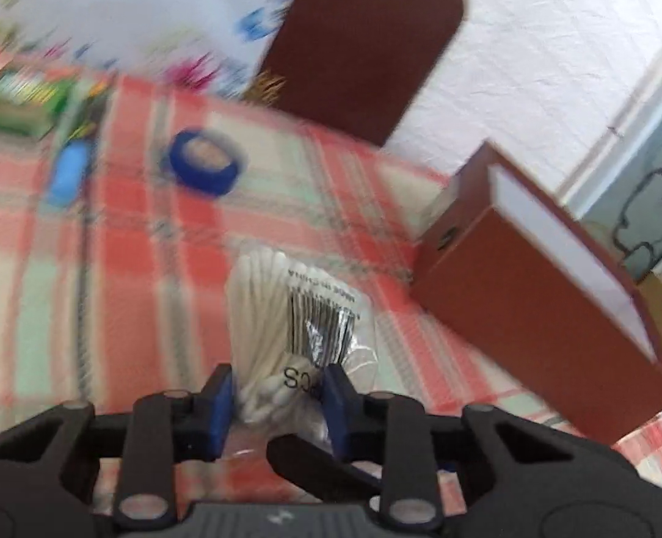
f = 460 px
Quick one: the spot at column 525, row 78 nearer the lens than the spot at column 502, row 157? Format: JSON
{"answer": false}
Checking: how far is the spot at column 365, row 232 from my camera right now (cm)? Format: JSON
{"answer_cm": 38.3}
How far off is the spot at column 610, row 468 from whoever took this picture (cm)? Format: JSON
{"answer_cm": 6.3}
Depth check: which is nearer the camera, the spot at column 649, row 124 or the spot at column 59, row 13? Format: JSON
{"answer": "spot at column 59, row 13"}
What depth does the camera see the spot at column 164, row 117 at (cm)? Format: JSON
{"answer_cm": 33.6}
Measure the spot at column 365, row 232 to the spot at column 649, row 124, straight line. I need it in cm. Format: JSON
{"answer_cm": 74.7}
